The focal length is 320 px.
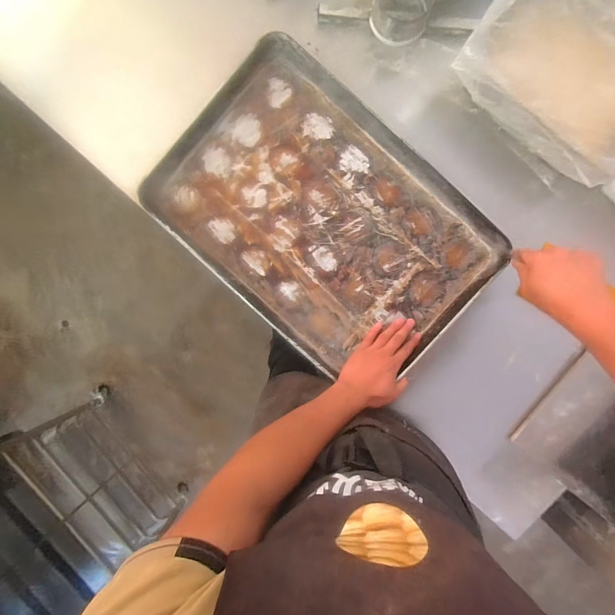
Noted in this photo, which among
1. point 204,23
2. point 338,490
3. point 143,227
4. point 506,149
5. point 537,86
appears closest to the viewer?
point 338,490

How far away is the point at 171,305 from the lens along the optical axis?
4.803 feet

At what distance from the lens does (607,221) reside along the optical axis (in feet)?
2.038

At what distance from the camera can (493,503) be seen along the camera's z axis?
2.090 ft

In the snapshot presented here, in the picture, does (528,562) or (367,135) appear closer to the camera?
(367,135)

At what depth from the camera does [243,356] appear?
150.1 cm

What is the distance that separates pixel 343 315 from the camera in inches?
24.79

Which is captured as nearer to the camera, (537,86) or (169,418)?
(537,86)

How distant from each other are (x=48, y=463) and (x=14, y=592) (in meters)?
0.372

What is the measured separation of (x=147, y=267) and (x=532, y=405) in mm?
1455

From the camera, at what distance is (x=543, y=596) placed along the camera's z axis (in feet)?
4.610

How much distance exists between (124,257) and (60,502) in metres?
0.977

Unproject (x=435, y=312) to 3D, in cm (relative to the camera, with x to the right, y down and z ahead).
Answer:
(25.2, 0.9, 62.6)

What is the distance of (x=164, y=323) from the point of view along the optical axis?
4.852 feet

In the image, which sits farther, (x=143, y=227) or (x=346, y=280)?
(x=143, y=227)

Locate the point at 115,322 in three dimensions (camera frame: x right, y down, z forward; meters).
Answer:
(-0.906, 0.068, 1.504)

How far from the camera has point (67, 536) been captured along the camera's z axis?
3.209 ft

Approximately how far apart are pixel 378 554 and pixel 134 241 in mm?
1521

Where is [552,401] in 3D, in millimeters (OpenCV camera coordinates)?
(479, 185, 625)

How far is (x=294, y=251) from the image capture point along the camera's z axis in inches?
24.76

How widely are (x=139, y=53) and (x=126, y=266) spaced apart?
87.8 centimetres

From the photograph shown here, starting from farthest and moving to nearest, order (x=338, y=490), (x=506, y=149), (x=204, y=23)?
(x=204, y=23), (x=506, y=149), (x=338, y=490)

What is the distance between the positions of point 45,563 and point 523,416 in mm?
1328
